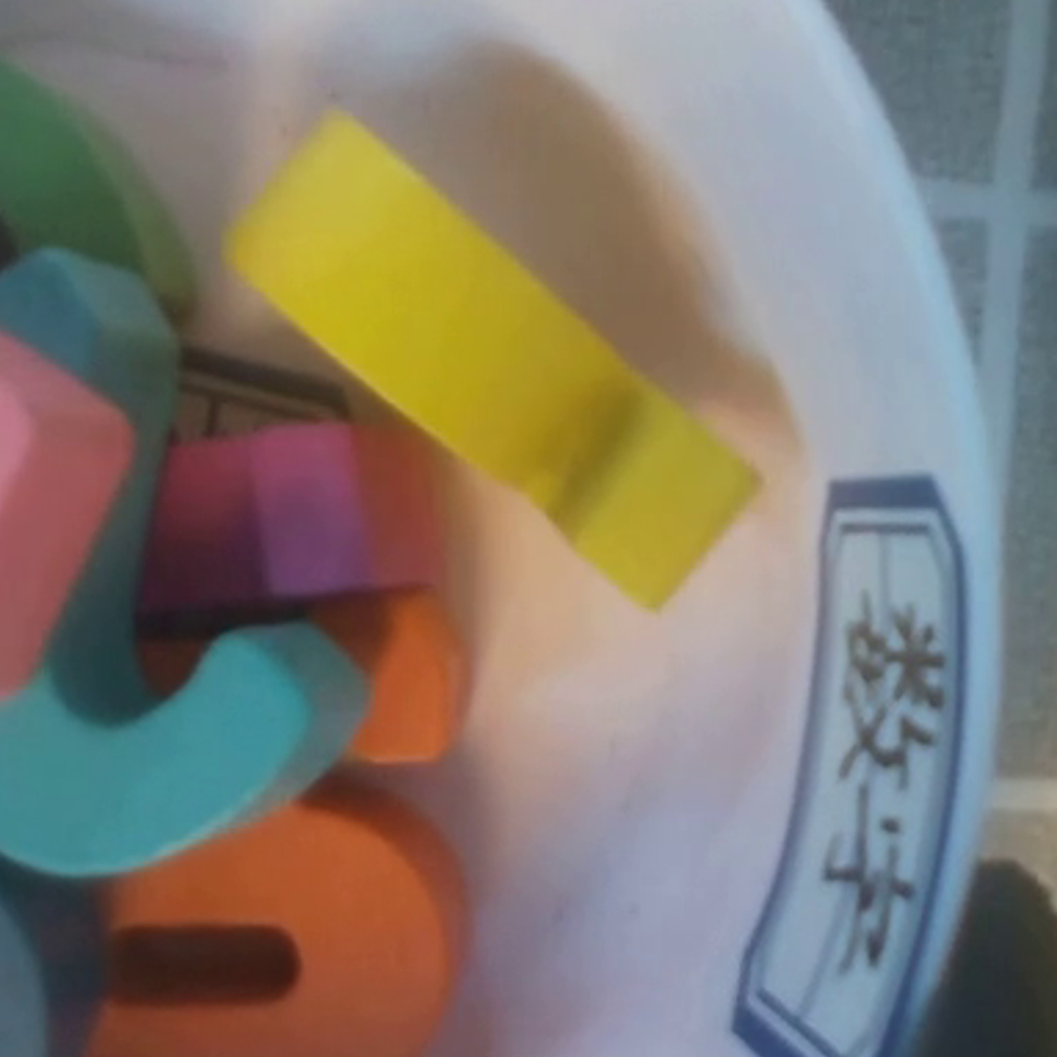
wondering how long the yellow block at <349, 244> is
close to 4 centimetres
